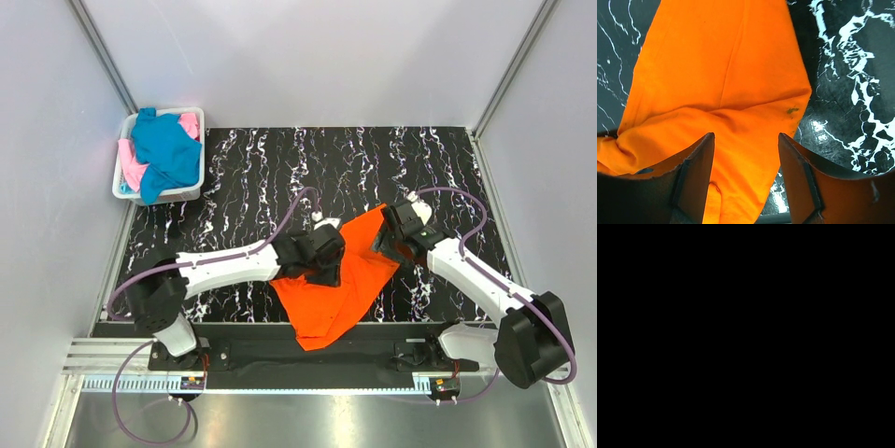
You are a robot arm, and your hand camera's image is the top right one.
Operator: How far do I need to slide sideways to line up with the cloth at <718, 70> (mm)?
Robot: left by 32 mm
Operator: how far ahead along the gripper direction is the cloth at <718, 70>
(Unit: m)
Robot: roughly 0.093 m
